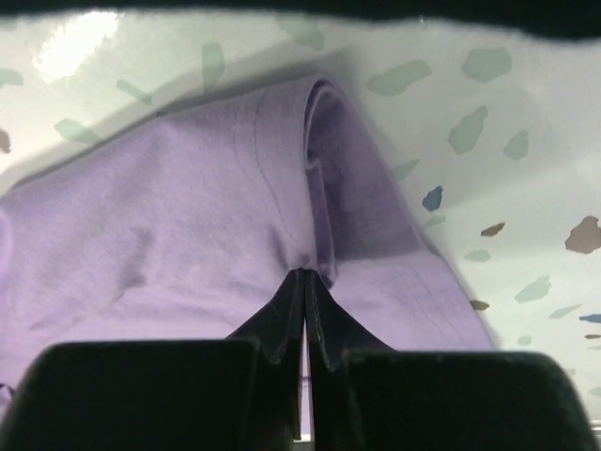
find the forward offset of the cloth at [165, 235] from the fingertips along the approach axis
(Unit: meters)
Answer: It's 0.014 m.
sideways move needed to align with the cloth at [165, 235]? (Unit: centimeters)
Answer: Roughly 5.7 cm to the left.
